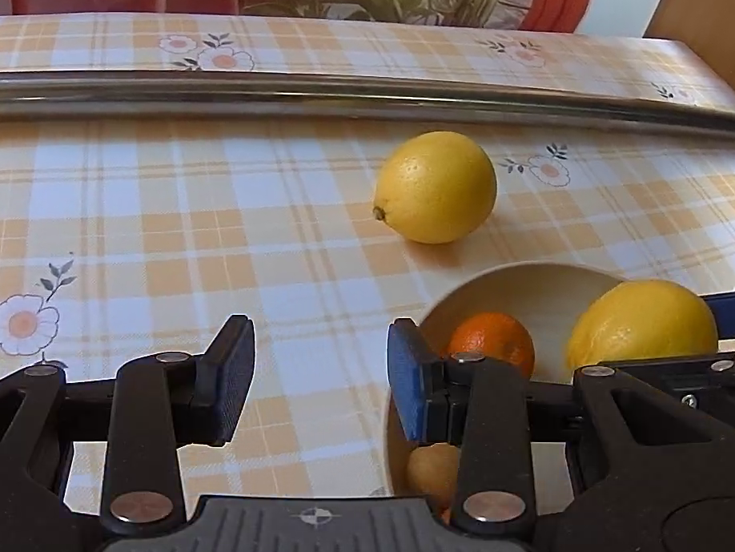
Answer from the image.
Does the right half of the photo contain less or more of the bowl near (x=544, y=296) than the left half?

more

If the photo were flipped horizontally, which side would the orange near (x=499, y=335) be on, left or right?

left

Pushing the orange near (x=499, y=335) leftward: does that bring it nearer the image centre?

yes

